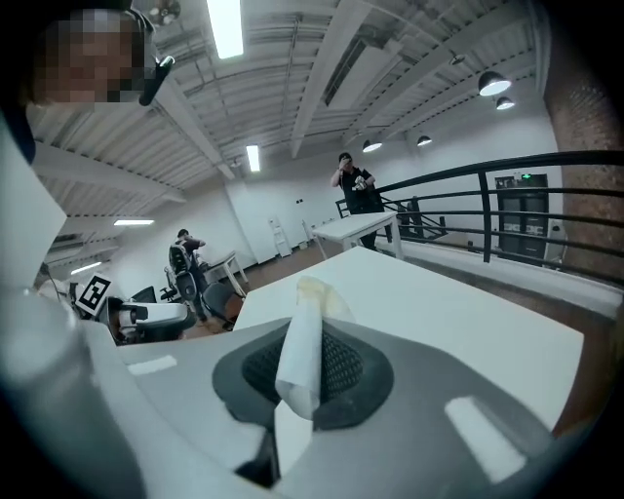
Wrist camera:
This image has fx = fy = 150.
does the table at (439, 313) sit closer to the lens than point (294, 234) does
yes
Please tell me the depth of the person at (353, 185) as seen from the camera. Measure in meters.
Depth: 1.671 m.
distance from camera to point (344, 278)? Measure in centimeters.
Its depth is about 46.5 cm.
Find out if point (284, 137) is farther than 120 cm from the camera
yes
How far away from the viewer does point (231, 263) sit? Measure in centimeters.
Approximately 358.7 cm.
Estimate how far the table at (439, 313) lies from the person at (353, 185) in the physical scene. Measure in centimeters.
171.6 cm
